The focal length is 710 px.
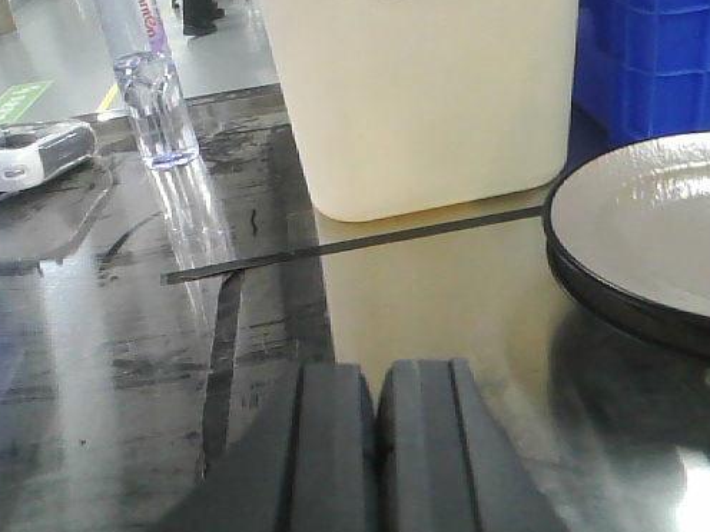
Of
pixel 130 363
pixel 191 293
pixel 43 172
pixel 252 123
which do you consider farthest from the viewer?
pixel 252 123

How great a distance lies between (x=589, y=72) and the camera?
0.638m

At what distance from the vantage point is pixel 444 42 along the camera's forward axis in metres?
0.500

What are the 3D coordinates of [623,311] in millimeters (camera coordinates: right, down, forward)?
(135, 23, 353)

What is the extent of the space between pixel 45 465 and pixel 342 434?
0.374 metres

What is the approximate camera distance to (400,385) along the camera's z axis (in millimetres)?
103

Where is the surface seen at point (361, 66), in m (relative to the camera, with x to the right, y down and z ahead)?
(0.005, -0.145, 0.505)

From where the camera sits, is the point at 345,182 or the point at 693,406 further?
the point at 345,182

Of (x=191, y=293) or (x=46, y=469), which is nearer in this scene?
(x=46, y=469)

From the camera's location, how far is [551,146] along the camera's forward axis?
1.873ft

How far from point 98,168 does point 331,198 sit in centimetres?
33.8

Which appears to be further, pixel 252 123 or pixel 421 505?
pixel 252 123

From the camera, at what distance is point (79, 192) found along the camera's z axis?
2.403 feet

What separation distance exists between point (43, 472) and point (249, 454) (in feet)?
1.208

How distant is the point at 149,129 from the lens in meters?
0.732

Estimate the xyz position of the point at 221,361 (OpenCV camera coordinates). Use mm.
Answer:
(-87, 62, 467)

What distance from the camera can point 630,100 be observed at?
0.573 metres

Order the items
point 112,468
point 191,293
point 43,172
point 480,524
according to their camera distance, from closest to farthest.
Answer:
point 480,524
point 112,468
point 191,293
point 43,172

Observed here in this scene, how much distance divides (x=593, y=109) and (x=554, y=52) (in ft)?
0.488

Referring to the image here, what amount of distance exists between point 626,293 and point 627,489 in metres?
0.092

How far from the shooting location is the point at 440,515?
79 millimetres

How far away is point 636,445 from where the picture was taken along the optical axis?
1.168 feet

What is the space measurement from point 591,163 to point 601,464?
0.203m
